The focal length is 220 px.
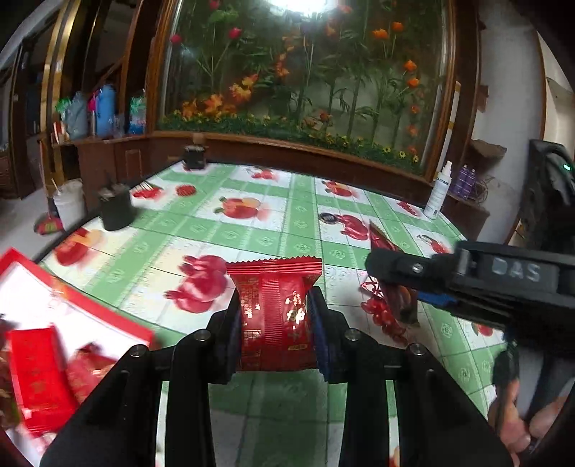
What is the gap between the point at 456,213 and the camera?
1.073 meters

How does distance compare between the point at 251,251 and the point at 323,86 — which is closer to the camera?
the point at 251,251

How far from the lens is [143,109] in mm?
1035

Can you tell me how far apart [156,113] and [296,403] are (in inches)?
59.37

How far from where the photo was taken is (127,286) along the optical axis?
0.636ft

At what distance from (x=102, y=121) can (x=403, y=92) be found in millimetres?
1934

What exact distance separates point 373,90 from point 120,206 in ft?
4.485

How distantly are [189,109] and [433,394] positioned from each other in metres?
1.452

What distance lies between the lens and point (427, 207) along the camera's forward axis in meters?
0.526

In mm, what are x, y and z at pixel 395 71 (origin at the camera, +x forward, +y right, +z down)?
(907, 709, -982)

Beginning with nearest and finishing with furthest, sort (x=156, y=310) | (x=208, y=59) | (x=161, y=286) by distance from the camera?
(x=156, y=310), (x=161, y=286), (x=208, y=59)

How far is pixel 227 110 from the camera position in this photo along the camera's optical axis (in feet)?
3.605

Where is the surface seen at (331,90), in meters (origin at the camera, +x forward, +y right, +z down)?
(1.036, 0.314, -0.826)

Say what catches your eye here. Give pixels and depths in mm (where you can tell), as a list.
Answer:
- fruit-print tablecloth [252, 230]: 326 mm
- dark packet [383, 244]
- small dark disc [327, 217]: 397 mm
- black holder [194, 156]: 509 mm
- red-rimmed box [83, 298]
- black cup [117, 212]: 258 mm

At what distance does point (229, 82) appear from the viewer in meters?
1.012

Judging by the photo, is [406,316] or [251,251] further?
[251,251]

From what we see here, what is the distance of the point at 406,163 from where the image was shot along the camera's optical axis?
3.839 feet

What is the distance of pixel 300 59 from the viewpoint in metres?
0.924
